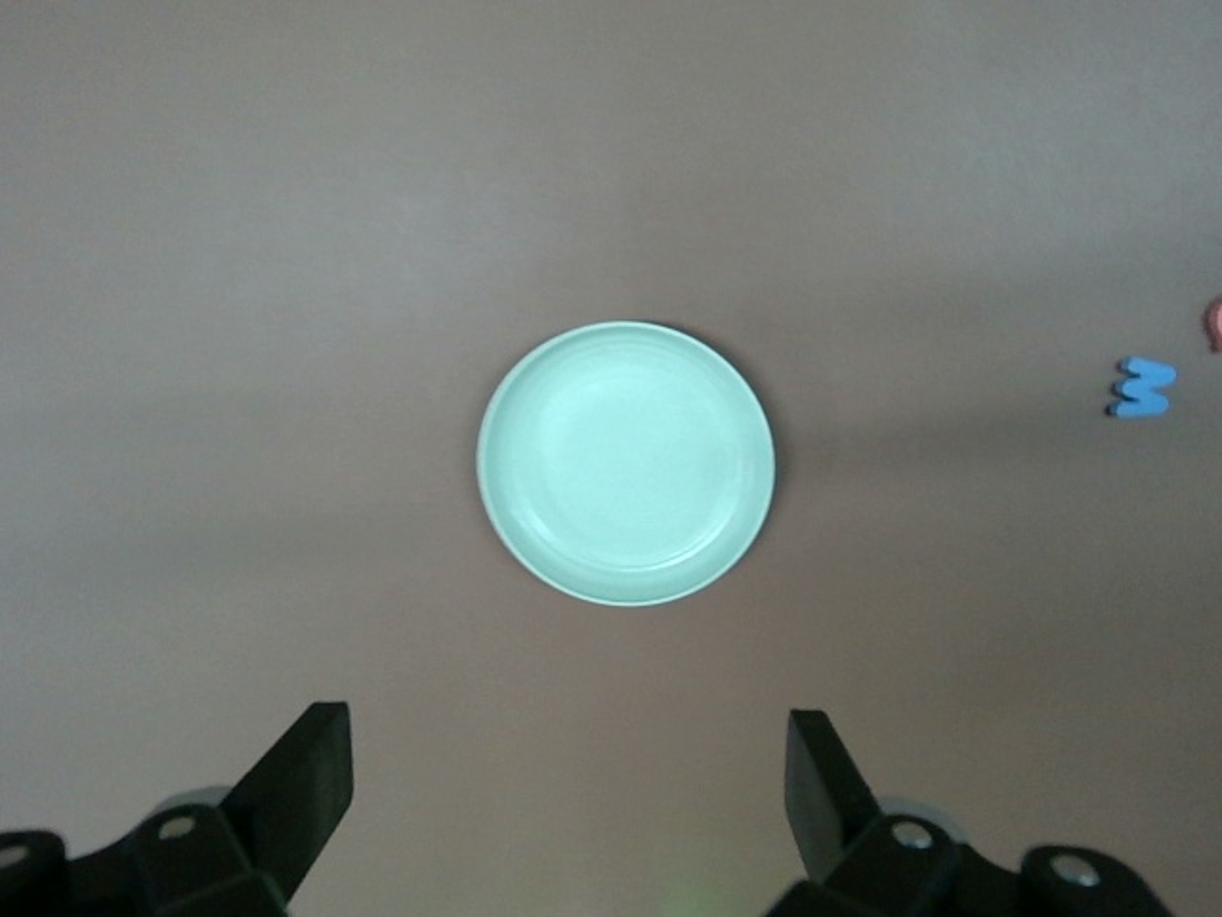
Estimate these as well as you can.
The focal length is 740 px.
Prompt: I'm about to grab the pale green plate. How wide is it?
Response: 20.1 centimeters

